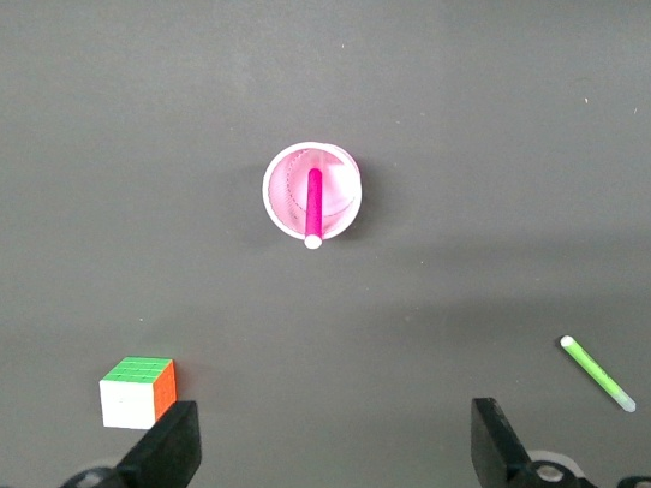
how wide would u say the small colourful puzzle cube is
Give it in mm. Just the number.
87
